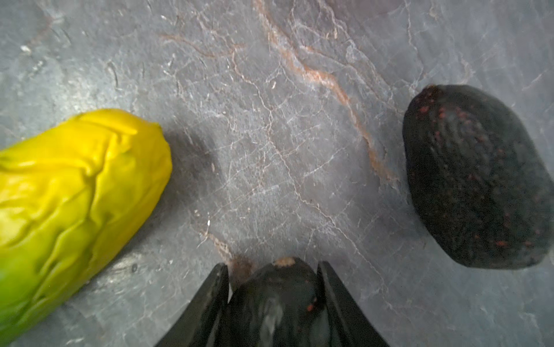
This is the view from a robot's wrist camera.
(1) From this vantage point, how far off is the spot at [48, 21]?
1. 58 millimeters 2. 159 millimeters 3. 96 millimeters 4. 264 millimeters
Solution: 3
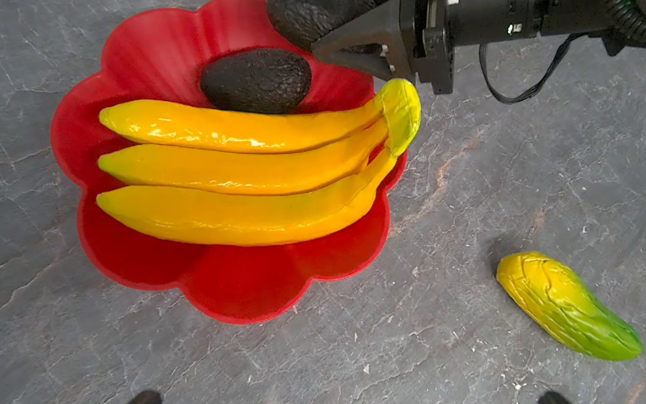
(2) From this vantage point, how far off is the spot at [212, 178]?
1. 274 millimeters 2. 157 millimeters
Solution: 1
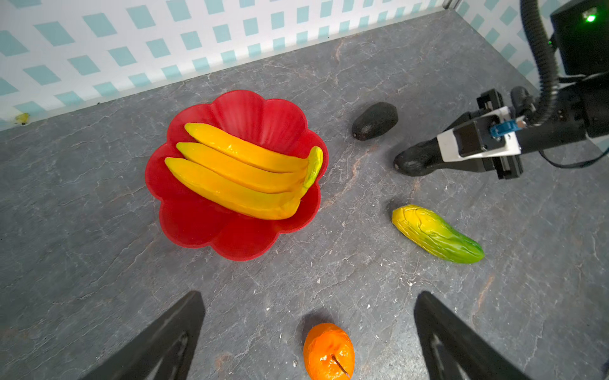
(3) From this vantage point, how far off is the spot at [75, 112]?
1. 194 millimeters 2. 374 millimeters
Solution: 2
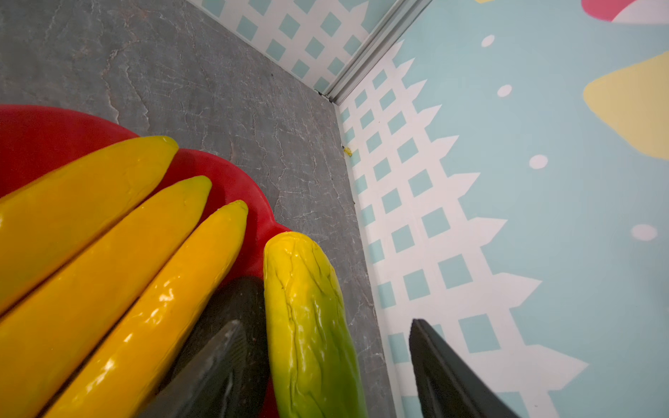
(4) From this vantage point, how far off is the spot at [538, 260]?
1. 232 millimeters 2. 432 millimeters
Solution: 1
